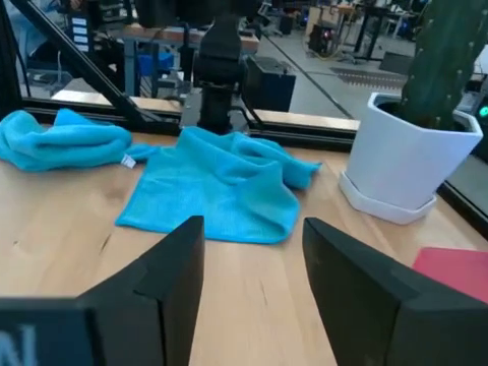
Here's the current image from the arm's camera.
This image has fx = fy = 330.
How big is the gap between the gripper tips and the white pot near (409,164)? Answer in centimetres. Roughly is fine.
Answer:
36 centimetres
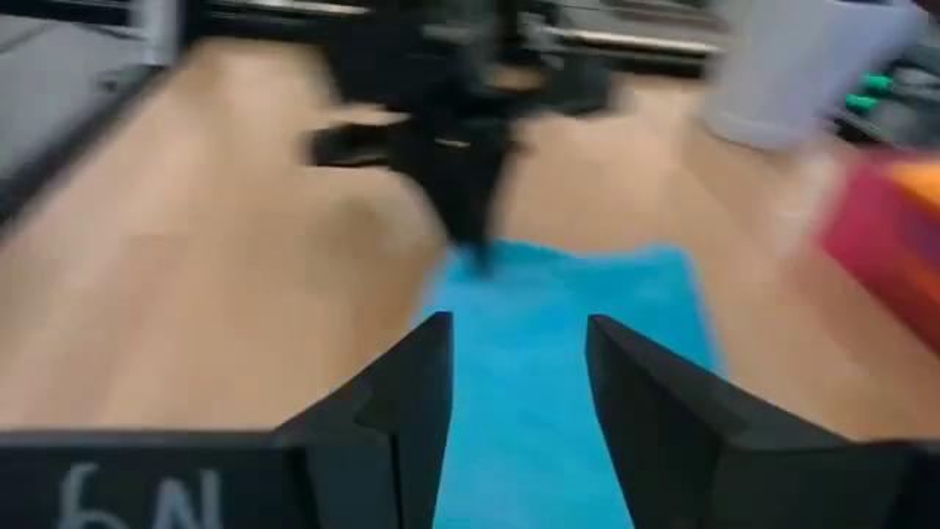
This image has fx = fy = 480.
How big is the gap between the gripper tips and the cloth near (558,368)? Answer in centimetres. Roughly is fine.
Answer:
14 centimetres
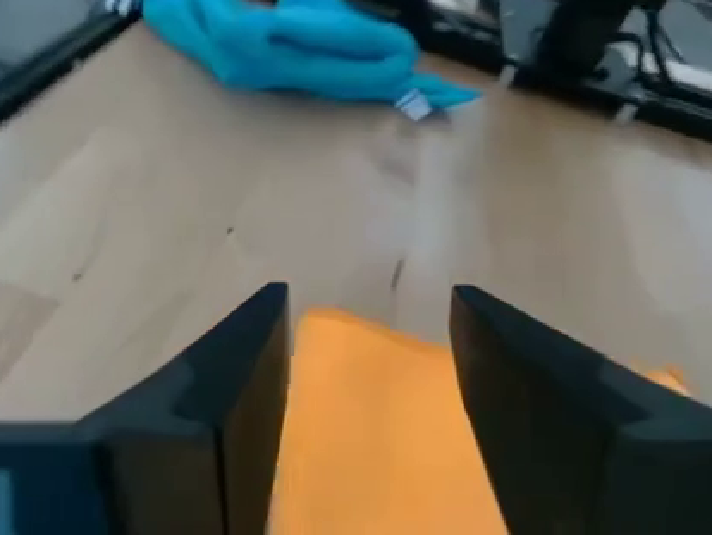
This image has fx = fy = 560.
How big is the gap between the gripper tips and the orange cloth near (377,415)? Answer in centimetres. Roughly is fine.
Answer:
13 centimetres
